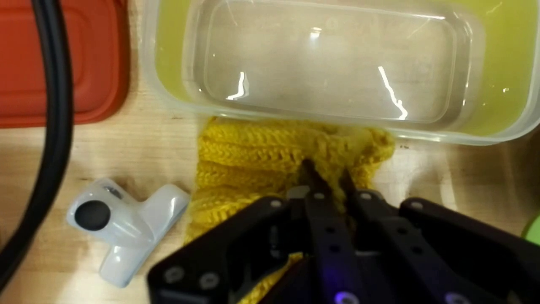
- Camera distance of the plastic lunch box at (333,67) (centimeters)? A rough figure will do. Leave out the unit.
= 25
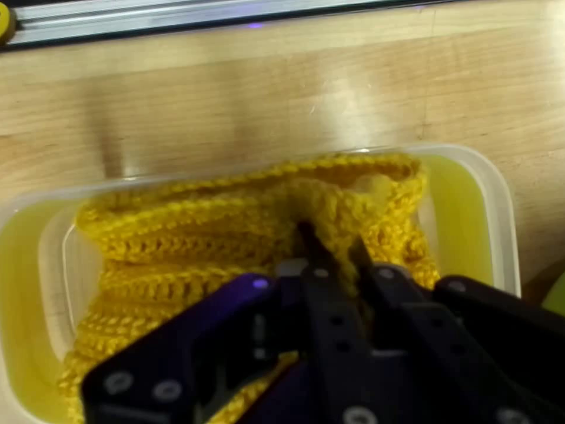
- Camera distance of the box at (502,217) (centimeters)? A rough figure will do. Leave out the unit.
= 21
